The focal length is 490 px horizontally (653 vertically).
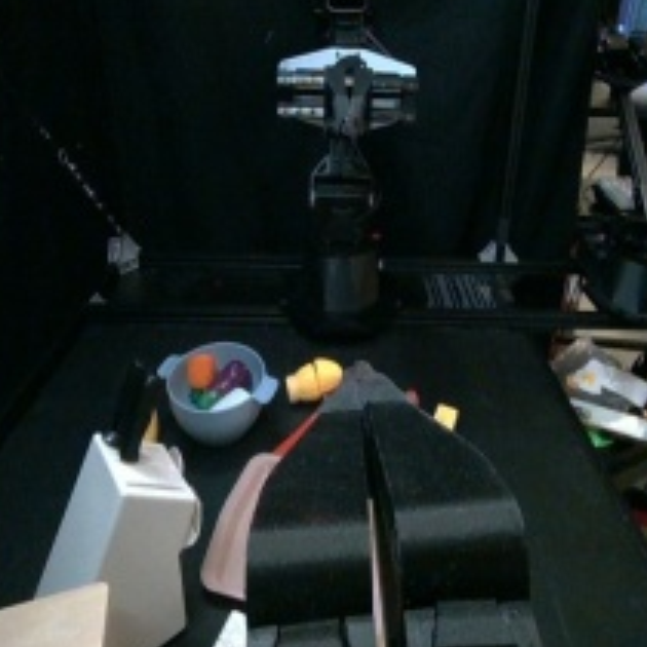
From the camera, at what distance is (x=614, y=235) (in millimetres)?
783

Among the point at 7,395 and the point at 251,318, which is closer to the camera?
the point at 7,395

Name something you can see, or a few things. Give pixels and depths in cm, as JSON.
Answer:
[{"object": "bowl", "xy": [220, 383], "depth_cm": 63.6}]

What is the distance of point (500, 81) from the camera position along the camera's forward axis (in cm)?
82.8

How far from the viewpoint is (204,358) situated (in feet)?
2.108

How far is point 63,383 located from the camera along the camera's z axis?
0.706 meters

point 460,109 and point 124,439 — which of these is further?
point 460,109

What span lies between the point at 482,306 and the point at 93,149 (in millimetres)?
725

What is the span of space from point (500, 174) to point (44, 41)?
2.536 feet

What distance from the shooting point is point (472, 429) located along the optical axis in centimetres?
60.6

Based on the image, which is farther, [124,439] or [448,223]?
[448,223]

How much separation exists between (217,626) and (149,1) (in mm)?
783

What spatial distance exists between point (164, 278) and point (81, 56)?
0.319m

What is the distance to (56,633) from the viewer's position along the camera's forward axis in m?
0.308

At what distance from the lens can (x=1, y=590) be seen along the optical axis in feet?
1.553

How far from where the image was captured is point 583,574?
0.454 meters

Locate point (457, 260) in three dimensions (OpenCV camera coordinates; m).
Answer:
(0.266, -0.094, 0.944)

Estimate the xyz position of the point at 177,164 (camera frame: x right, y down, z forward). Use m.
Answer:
(-0.283, -0.232, 0.951)
